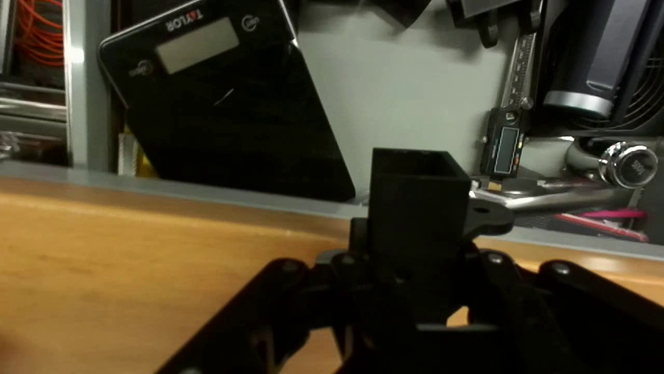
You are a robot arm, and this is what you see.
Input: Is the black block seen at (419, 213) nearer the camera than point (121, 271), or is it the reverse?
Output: The black block seen at (419, 213)
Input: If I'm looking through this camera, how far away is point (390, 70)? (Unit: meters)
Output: 0.34 m
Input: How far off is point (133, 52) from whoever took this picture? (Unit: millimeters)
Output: 288 mm
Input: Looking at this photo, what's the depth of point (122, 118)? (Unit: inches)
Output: 13 in
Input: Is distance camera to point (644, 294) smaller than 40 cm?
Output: Yes
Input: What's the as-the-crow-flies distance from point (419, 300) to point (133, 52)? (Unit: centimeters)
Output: 28 cm
